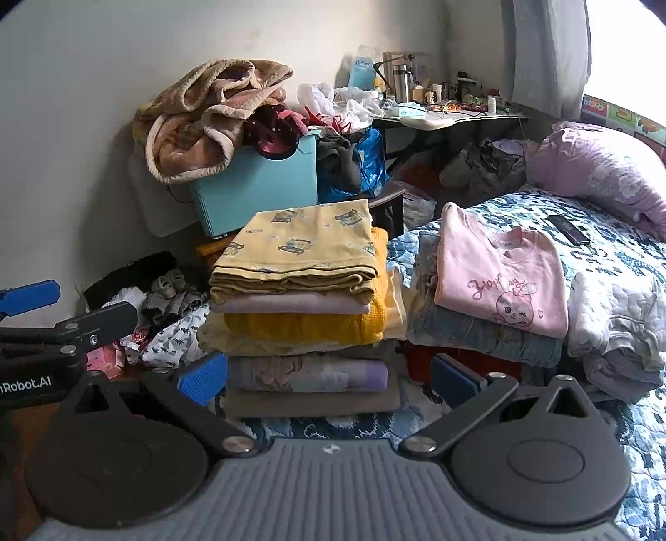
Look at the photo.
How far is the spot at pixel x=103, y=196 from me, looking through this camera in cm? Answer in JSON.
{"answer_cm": 104.4}

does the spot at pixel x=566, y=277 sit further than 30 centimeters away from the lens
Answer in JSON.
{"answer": true}

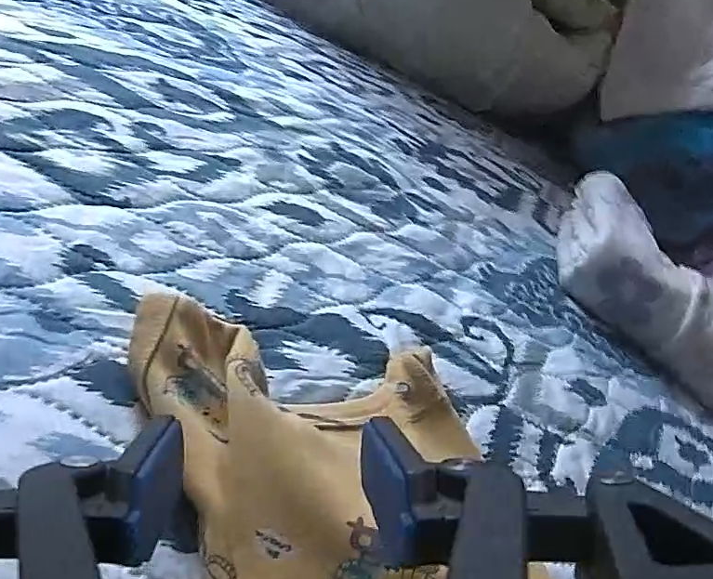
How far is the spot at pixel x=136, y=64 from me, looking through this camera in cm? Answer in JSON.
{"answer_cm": 42.7}

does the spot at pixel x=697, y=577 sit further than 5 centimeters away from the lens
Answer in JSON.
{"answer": true}

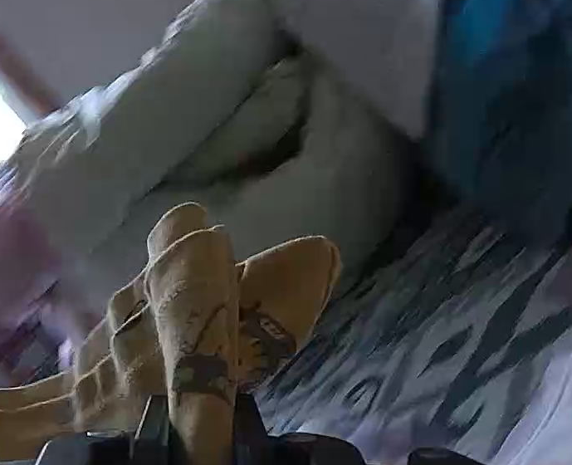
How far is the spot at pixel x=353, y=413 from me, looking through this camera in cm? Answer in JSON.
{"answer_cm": 45.9}

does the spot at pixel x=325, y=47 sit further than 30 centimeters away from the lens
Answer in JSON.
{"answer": true}

